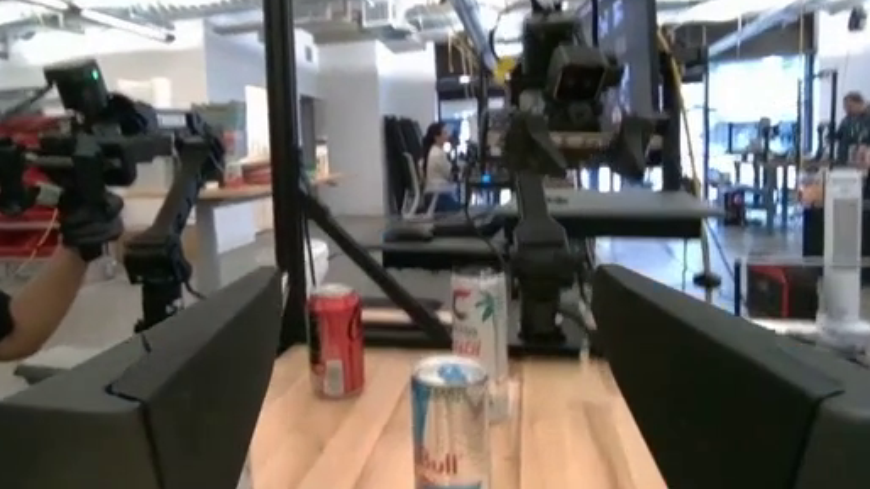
> A curtain drawn sideways across the camera's view hides the white can at 476,305 sooner than the red can at 337,373. Was it drawn from the left or right?
right
> Which way could the white can at 476,305 slide in the image and risk hitting the red can at 337,373, right or left?
left
